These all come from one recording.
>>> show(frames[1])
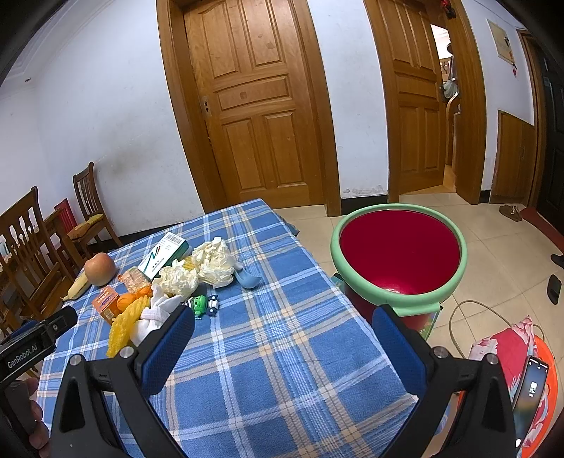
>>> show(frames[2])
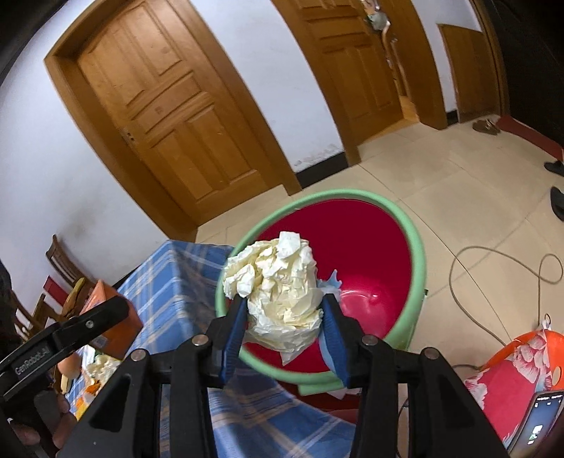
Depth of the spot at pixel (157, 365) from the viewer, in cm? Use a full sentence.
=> The spot at pixel (157, 365) has a depth from the camera of 6.2 cm.
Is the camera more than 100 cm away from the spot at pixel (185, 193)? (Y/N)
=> Y.
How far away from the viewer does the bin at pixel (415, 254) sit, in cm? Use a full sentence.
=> The bin at pixel (415, 254) has a depth from the camera of 17.1 cm.
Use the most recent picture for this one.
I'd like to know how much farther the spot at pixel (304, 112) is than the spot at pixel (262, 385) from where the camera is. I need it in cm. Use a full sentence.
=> From the camera, the spot at pixel (304, 112) is more distant than the spot at pixel (262, 385) by 77.8 cm.
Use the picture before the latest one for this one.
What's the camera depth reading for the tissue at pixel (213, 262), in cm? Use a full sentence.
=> The camera sees the tissue at pixel (213, 262) at a depth of 27.6 cm.
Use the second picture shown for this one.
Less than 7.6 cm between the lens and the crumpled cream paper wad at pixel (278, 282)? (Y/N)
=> N.
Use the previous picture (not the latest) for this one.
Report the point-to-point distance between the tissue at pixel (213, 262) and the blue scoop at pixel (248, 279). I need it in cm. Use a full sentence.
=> A string stretched from the tissue at pixel (213, 262) to the blue scoop at pixel (248, 279) would measure 5.2 cm.
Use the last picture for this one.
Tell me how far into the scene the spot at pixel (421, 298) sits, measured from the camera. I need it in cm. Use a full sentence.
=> The scene depth at the spot at pixel (421, 298) is 15.6 cm.
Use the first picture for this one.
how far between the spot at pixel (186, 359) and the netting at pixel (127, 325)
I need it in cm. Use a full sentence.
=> The distance from the spot at pixel (186, 359) to the netting at pixel (127, 325) is 7.5 cm.
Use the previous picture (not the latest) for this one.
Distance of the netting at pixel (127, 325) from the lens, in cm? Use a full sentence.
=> Measured from the camera, the netting at pixel (127, 325) is 17.5 cm away.
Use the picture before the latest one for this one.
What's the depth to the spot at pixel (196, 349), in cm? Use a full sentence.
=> The depth of the spot at pixel (196, 349) is 20.7 cm.
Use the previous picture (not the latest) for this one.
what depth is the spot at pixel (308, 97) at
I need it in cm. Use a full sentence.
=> Measured from the camera, the spot at pixel (308, 97) is 119.9 cm away.
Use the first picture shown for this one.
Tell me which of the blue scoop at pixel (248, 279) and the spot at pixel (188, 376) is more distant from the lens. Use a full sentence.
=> Between the spot at pixel (188, 376) and the blue scoop at pixel (248, 279), the one that lies farther from the camera is the blue scoop at pixel (248, 279).
